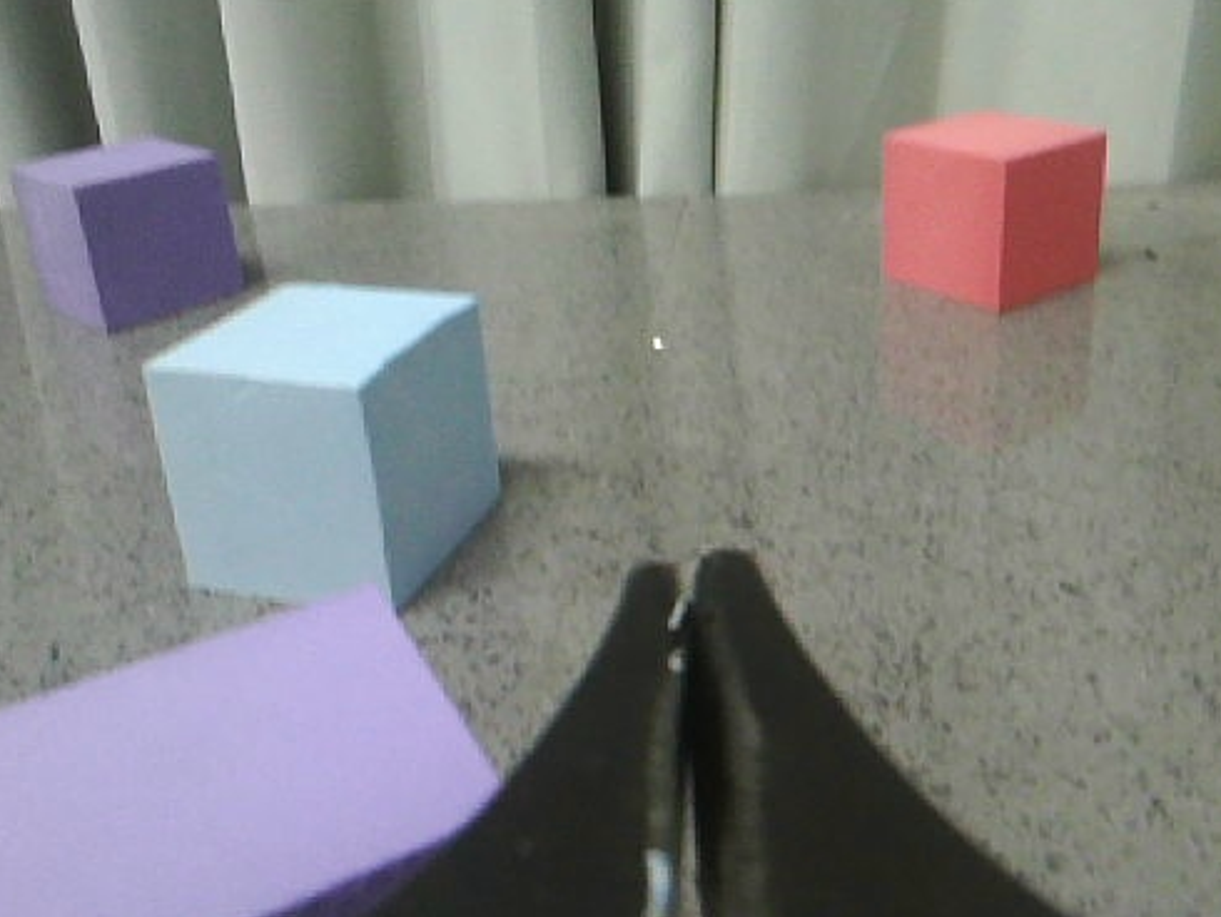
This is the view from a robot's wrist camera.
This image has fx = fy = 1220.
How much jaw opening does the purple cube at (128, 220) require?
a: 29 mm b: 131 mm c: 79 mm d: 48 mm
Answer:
c: 79 mm
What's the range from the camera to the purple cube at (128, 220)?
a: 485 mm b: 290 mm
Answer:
a: 485 mm
